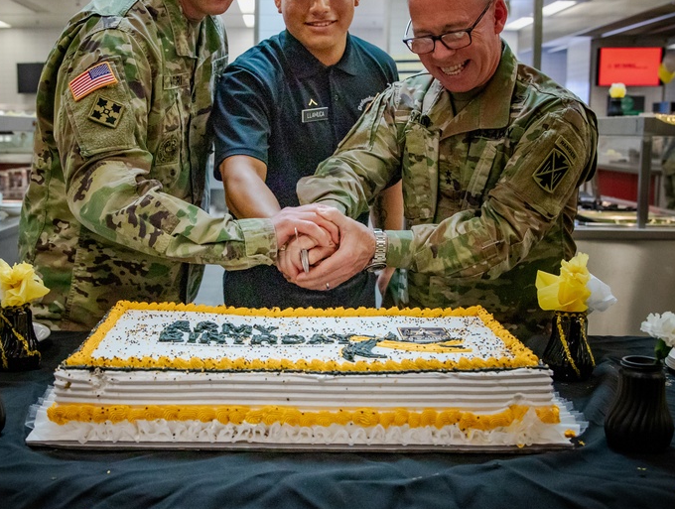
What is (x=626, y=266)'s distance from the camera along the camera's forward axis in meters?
4.39

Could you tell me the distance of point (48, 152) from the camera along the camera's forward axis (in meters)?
2.01

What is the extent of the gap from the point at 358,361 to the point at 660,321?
59 centimetres

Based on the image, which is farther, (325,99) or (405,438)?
(325,99)

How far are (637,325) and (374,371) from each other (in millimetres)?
3449

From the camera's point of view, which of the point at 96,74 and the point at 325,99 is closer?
the point at 96,74

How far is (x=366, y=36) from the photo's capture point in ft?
52.5

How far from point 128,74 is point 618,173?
222 inches

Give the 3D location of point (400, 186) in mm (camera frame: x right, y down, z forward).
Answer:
(198, -217, 2403)

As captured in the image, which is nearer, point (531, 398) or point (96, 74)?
point (531, 398)

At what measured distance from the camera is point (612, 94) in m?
5.75

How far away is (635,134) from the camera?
4187mm

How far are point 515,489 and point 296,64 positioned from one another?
4.82ft

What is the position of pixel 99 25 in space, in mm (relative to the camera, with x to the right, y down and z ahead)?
(-590, -570, 1834)

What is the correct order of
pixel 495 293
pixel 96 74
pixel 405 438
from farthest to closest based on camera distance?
pixel 495 293 > pixel 96 74 > pixel 405 438

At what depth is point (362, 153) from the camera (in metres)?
2.17

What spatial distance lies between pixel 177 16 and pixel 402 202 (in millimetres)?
896

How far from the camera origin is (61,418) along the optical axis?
1.25m

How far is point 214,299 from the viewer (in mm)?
5810

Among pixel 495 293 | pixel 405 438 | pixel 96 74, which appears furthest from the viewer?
pixel 495 293

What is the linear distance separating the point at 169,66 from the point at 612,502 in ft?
4.90

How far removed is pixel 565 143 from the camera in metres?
1.92

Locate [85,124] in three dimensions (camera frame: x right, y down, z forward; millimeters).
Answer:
(-595, -308, 1749)
